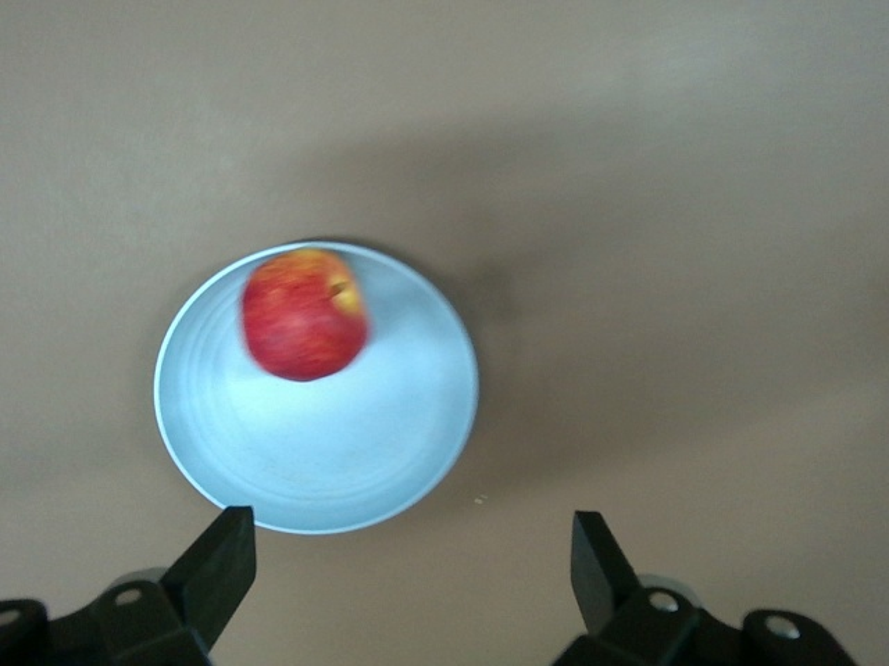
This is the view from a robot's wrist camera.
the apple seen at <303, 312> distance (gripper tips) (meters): 0.154
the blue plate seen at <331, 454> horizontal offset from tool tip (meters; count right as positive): -0.071
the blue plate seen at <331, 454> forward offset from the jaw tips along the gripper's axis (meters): 0.202
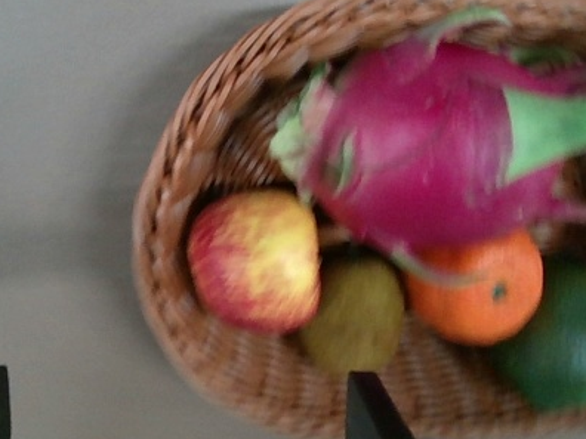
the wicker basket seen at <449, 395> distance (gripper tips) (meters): 0.219
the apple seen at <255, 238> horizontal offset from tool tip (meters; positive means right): 0.028
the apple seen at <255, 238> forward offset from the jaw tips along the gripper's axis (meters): 0.090
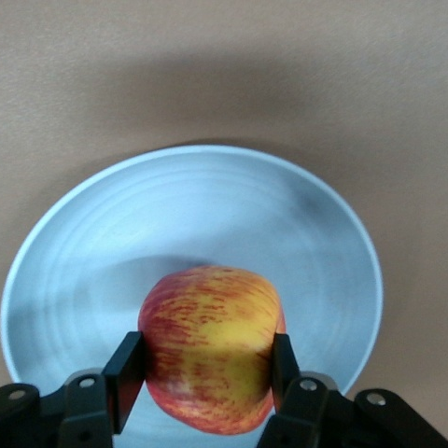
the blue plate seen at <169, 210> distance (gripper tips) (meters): 0.077
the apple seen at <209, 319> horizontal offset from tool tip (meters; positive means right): 0.003
